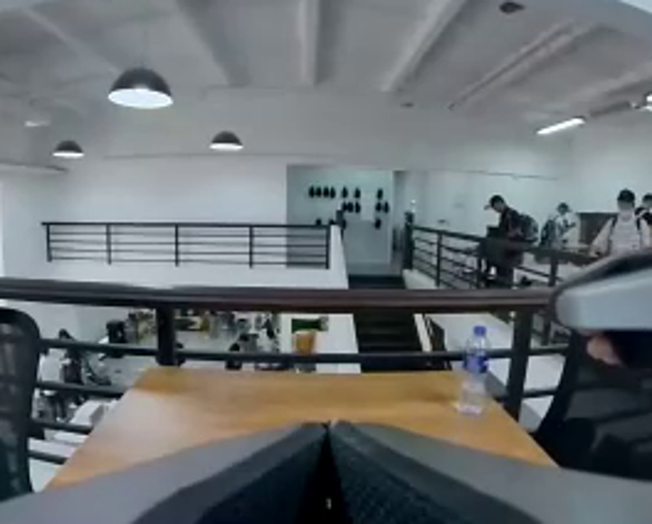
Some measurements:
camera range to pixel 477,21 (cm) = 382.1
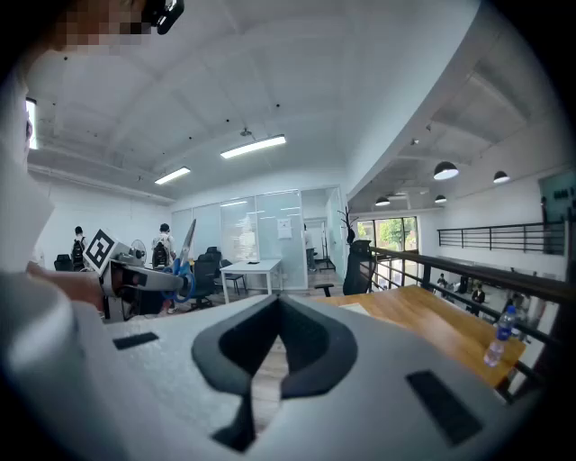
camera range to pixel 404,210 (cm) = 447.9
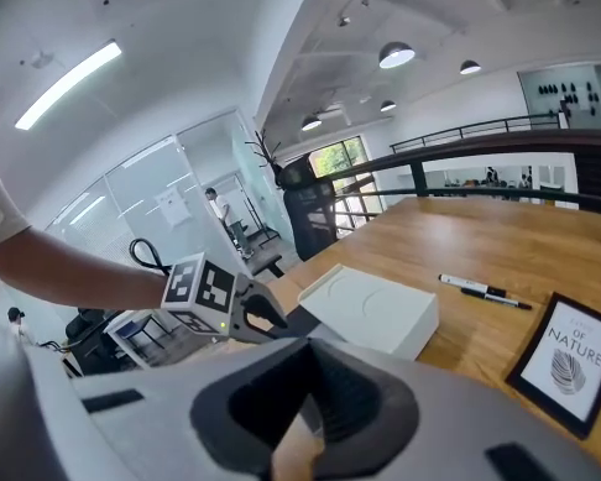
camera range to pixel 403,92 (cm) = 448.5
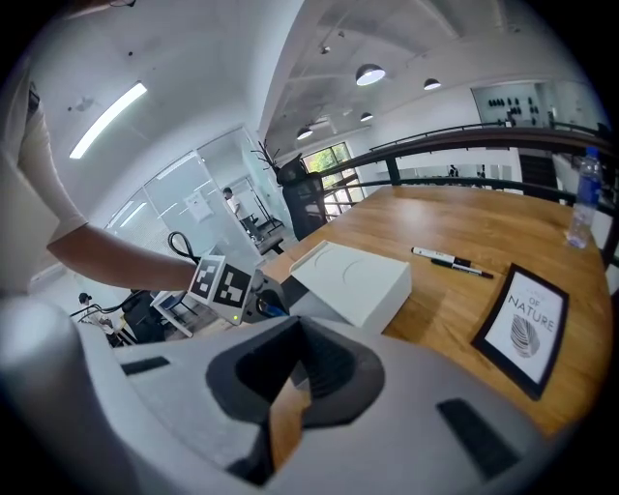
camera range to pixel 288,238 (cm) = 313.1
